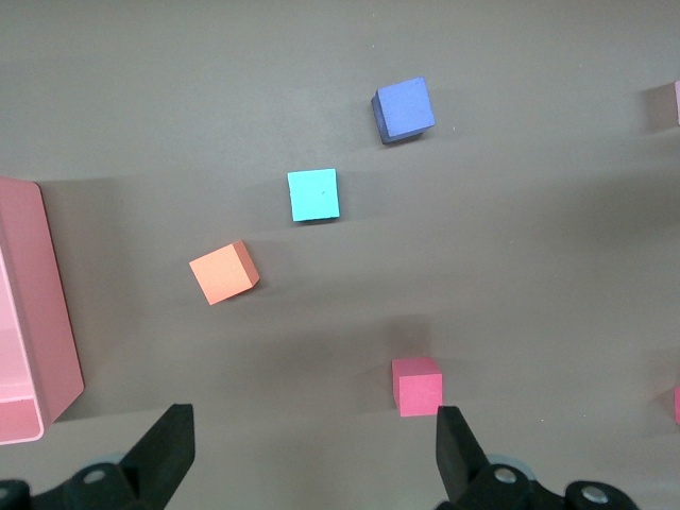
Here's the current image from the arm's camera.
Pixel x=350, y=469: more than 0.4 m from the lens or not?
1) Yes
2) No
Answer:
1
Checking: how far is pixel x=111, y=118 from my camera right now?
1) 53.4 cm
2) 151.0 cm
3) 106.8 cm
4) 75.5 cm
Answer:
1
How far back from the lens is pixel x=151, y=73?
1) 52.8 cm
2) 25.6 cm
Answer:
1
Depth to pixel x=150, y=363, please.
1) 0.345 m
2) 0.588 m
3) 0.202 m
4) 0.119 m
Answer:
2
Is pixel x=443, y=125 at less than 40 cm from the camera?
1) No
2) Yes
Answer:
1
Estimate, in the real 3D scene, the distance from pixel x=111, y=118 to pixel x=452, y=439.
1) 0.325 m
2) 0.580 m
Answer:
2
